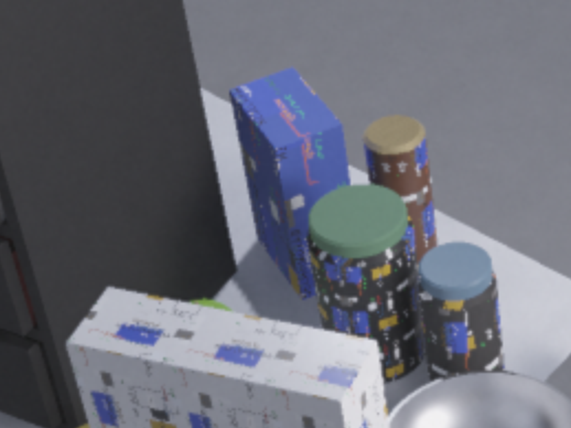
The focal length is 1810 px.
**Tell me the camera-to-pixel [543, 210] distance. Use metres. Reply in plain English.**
It's roughly 2.95 meters from the lens.

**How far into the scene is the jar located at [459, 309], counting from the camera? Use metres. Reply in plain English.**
Roughly 1.39 meters.

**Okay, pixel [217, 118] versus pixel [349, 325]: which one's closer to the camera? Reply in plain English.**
Pixel [349, 325] is in front.

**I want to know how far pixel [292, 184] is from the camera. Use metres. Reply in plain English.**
Close to 1.50 meters.

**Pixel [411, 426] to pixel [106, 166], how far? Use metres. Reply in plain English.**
Just about 0.31 meters.

